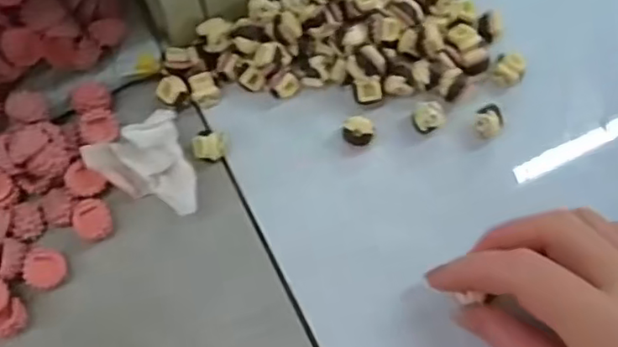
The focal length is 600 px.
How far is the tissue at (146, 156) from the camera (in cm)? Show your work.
Endpoints: (136, 123), (183, 216)
Physical size ≈ 5.2 cm
Apparent size = √((183 - 136)² + (216 - 123)²) = 104 px
Distance from the camera = focal length · physical size / apparent size = 600 · 5.2 / 104 = 30.0 cm
